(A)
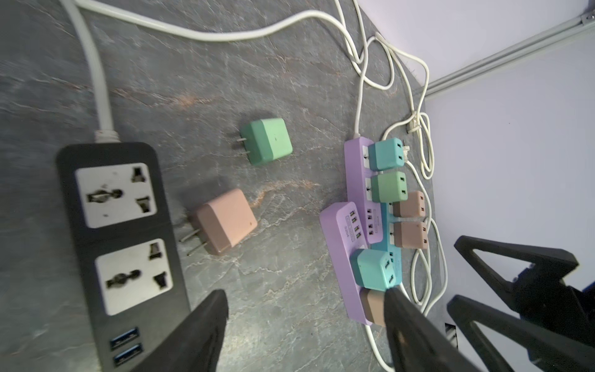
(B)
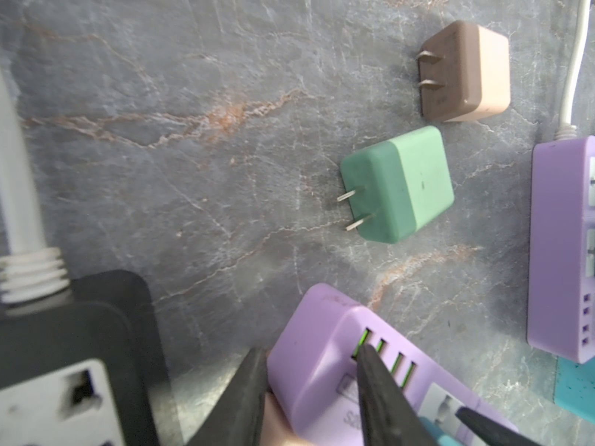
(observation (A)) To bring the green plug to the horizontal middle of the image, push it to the left.
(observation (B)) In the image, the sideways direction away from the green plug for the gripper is left.
